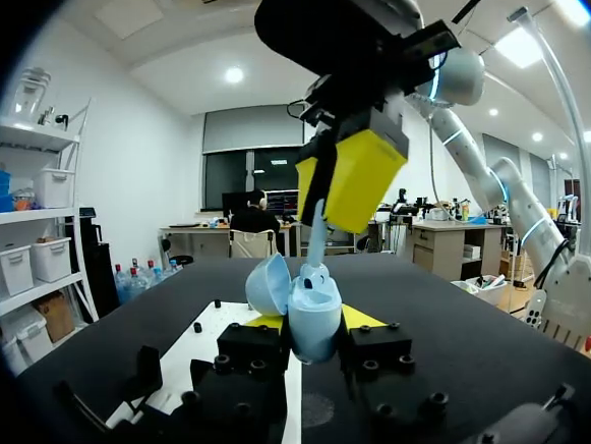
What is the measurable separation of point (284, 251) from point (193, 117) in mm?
2698

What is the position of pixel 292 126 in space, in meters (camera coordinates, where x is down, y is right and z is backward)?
(-1.387, -0.063, -2.916)

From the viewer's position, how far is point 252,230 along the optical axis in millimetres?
1856

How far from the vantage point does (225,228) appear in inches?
88.18

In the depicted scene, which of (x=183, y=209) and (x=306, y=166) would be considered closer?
(x=306, y=166)

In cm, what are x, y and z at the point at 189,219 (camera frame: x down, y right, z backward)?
(-4.3, -161.6, -298.8)

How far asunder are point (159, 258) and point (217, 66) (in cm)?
234.1

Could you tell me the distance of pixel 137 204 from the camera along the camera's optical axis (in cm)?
192.8

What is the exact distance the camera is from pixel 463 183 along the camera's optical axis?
8.261 ft

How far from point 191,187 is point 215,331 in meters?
3.200

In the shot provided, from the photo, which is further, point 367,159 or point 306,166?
point 306,166

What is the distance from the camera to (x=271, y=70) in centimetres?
198.0

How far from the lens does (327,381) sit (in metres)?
0.165

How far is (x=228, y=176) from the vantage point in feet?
10.180

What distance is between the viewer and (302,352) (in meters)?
0.083

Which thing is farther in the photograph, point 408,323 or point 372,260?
point 372,260

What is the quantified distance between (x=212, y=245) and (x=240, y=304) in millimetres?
2712
